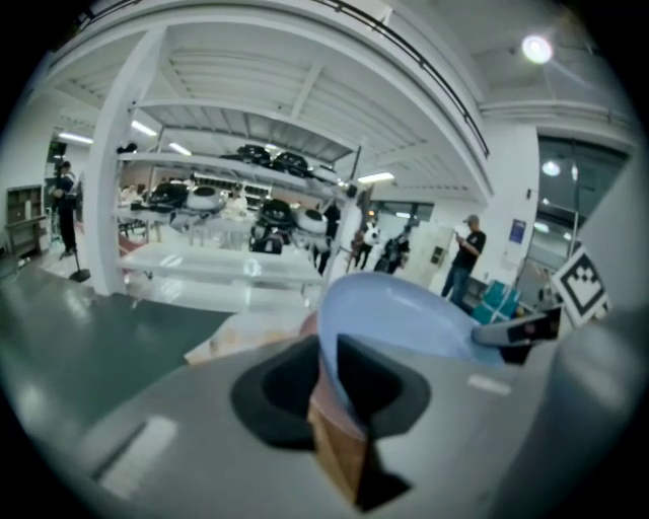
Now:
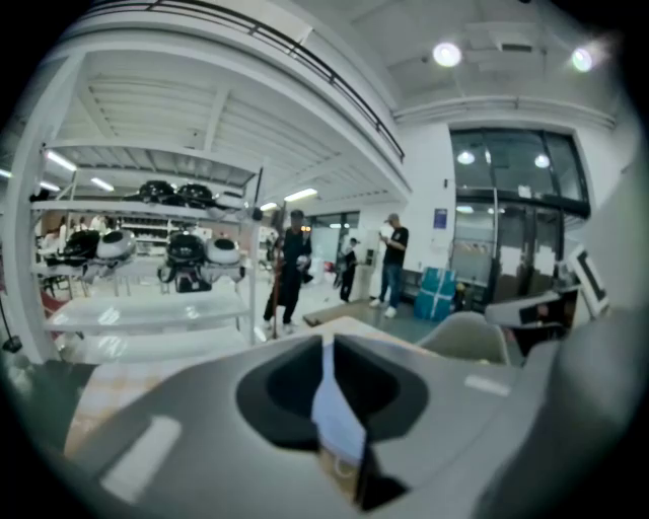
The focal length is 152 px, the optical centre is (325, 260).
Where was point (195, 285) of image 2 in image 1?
[269, 247]
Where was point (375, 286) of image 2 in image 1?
[436, 287]
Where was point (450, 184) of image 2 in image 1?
[533, 196]
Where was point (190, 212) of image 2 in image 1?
[289, 179]
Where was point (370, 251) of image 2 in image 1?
[438, 249]
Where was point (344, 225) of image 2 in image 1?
[413, 216]
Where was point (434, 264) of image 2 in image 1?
[501, 278]
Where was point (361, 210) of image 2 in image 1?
[435, 203]
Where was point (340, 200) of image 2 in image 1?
[414, 189]
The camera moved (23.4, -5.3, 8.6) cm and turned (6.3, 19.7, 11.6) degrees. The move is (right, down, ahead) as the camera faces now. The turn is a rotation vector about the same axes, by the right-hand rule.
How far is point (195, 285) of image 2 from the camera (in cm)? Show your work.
Match in image 1: (269, 247)
Lens distortion: too large to triangulate
Estimated depth ≈ 172.1 cm
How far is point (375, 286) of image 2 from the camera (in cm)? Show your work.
Match in image 1: (436, 287)
Lens distortion: too large to triangulate
Estimated depth ≈ 336.9 cm
